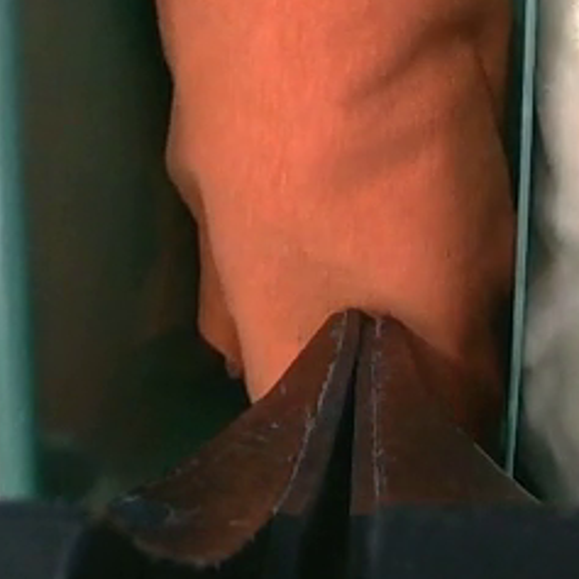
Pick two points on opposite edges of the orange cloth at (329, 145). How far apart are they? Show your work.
Actual size: about 4.9 cm
Opposite edges: (170, 149), (503, 142)
Size in the image = sqrt((503 - 170)^2 + (149 - 142)^2) = 333 px
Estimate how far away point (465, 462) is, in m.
0.09
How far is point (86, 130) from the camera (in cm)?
12.9
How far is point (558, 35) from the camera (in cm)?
12.7
